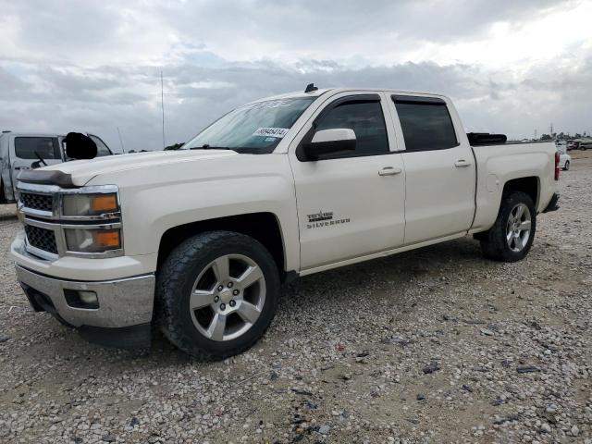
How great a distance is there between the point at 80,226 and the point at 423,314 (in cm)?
275

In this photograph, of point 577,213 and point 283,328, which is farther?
point 577,213

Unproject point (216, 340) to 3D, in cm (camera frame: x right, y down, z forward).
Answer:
(-53, 79, 305)

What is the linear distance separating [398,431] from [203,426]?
3.38 feet

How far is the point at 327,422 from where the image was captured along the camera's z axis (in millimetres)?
2455

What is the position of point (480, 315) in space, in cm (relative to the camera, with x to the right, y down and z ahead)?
(155, 79, 384)

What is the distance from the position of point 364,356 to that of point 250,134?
6.31ft

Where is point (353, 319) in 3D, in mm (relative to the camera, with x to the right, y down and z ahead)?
(484, 817, 3826)

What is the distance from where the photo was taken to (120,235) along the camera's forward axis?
8.71 ft

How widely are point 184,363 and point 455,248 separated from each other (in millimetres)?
4246

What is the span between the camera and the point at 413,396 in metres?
2.68

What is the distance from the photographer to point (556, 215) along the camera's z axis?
8539 mm

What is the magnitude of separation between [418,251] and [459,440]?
151 inches

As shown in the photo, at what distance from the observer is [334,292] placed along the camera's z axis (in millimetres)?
4473

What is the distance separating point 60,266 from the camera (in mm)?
2719

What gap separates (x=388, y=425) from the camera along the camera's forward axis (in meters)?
2.41

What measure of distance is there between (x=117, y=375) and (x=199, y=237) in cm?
105

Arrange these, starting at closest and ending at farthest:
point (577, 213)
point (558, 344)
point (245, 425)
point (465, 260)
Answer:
point (245, 425) → point (558, 344) → point (465, 260) → point (577, 213)

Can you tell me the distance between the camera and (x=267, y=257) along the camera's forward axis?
127 inches

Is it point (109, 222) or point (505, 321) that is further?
point (505, 321)

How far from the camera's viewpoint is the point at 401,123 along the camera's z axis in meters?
4.19

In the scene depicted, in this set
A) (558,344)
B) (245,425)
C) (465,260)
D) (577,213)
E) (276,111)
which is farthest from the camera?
(577,213)

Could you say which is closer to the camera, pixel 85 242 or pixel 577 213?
pixel 85 242
